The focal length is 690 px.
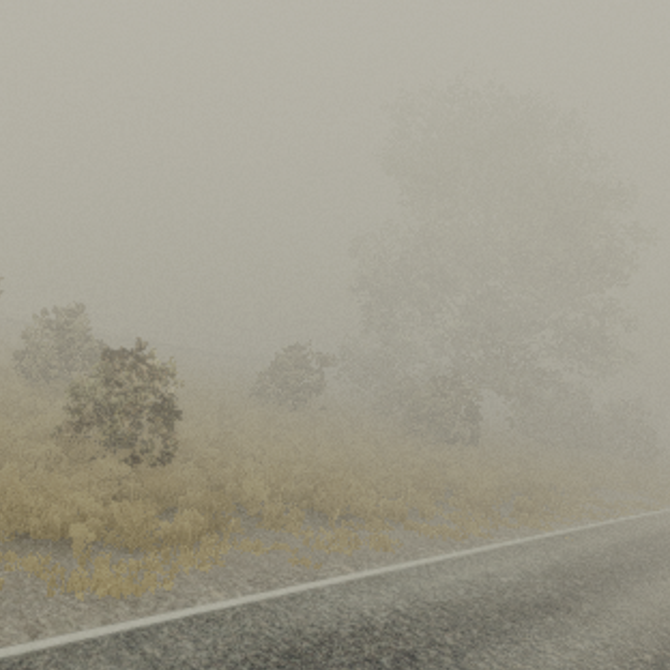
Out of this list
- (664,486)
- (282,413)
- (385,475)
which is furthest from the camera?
(664,486)

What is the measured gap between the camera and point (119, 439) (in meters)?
13.6

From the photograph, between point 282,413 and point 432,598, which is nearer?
point 432,598

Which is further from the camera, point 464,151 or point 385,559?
point 464,151

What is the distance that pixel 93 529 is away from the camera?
9.34 meters

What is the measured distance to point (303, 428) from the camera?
24.2 metres

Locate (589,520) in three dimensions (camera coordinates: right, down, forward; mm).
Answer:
(6429, 4801, 20590)

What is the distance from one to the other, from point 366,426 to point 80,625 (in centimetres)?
2210

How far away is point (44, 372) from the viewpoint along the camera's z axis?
67.4 feet

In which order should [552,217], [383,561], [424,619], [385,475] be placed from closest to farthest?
1. [424,619]
2. [383,561]
3. [385,475]
4. [552,217]

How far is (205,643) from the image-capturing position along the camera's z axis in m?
6.83

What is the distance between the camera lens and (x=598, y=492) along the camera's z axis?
27.2 meters

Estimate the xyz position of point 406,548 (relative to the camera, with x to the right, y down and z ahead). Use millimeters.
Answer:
(1102, 3703, 13046)

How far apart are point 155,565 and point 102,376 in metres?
5.88

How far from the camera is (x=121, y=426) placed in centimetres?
1336

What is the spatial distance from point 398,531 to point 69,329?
1224cm

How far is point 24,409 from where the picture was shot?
1626 cm
